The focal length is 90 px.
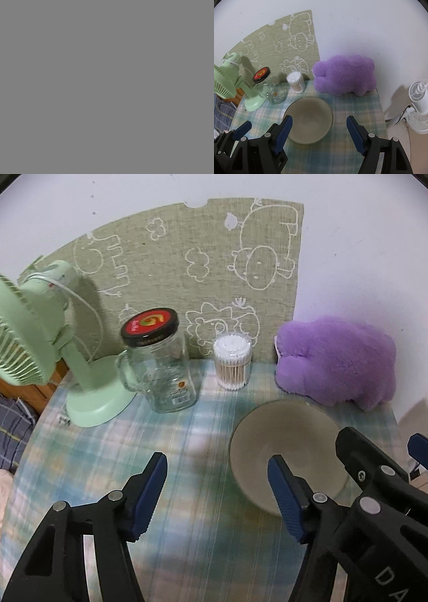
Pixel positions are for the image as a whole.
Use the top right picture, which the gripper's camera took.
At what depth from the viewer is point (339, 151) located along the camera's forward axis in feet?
0.618

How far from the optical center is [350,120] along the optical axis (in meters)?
0.096

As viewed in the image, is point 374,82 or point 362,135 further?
point 374,82

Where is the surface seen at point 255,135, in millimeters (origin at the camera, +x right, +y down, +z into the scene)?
(-249, 178, 240)

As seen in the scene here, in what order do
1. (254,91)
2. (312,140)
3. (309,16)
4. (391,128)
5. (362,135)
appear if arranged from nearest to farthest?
(362,135)
(312,140)
(309,16)
(254,91)
(391,128)

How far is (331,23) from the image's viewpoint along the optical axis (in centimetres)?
22.5

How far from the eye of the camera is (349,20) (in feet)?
0.690

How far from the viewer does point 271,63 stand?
0.347 metres

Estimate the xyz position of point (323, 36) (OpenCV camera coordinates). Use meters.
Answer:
(0.009, -0.165, 0.259)

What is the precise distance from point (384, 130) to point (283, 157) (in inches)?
10.77

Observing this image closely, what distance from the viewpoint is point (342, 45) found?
279mm

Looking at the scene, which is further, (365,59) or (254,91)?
(254,91)

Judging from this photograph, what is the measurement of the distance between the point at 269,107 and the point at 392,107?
81.5 cm

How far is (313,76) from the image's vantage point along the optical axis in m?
0.393

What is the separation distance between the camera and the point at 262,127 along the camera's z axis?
261 mm

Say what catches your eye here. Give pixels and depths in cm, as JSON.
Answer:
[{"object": "bowl", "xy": [309, 120], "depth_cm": 23.8}]

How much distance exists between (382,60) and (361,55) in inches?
4.03

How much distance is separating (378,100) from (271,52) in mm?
446
